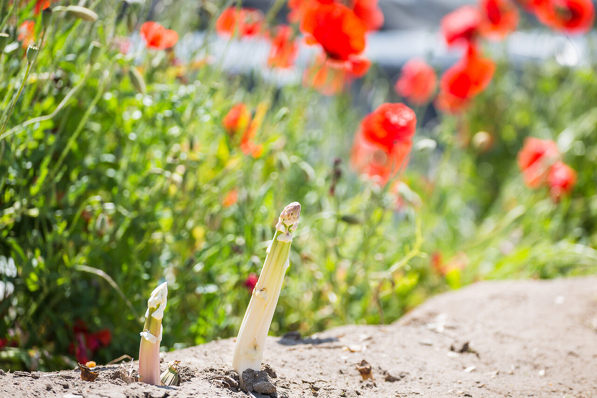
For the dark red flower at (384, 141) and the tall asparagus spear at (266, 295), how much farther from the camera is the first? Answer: 24.0 cm
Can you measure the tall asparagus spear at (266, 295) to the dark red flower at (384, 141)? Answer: 29.0 cm
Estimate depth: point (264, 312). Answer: 56.2 cm
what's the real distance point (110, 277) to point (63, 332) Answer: 6.8 cm
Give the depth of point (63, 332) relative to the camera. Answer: 71.7 cm
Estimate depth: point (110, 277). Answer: 70.7 cm
